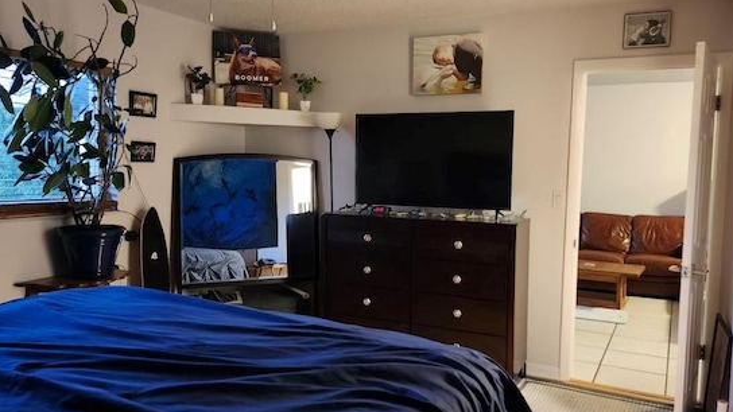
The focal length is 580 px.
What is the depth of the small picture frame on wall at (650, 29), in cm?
336.5
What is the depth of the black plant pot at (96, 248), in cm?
304.1
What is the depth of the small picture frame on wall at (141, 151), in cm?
368.9
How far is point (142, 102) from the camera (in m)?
3.652
